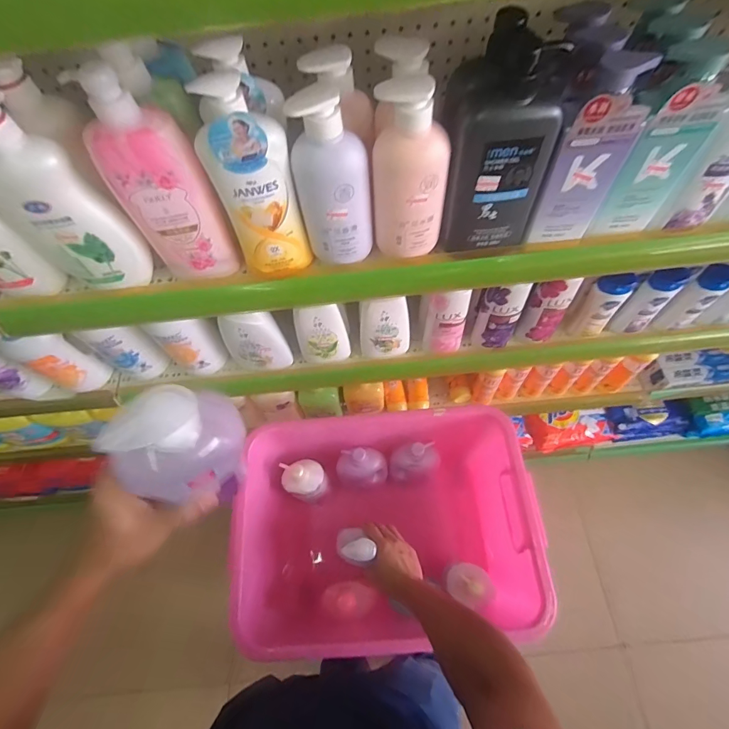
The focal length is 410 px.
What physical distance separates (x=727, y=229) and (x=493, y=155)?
36.0cm

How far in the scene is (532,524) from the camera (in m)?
0.708

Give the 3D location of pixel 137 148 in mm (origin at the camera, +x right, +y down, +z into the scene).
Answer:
(-208, -198, 372)

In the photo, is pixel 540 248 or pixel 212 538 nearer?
pixel 540 248

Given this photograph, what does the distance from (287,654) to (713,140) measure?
889 millimetres

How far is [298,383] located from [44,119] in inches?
21.69

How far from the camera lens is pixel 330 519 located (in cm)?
106.3

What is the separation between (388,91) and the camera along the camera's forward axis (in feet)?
1.217

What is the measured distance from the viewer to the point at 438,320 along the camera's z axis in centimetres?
67.9

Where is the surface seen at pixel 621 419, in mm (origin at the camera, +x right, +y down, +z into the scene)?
(799, 171, 1263)

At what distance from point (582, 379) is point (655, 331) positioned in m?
0.247

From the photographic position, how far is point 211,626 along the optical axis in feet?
3.286

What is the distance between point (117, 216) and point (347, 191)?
24.9 centimetres

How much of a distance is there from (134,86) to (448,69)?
28.5cm

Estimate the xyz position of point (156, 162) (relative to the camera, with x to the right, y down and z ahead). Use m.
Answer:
(-0.197, -0.191, 0.384)

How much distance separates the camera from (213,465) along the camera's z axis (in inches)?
12.56

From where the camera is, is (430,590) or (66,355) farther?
(66,355)

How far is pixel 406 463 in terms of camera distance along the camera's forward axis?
867mm

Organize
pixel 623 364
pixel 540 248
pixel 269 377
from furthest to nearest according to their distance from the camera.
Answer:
pixel 623 364
pixel 269 377
pixel 540 248

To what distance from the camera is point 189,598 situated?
3.283 feet

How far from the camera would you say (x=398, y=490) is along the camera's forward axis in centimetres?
107.4

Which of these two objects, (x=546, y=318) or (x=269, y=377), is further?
(x=269, y=377)

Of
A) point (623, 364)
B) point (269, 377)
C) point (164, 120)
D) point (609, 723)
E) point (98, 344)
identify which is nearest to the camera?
point (164, 120)
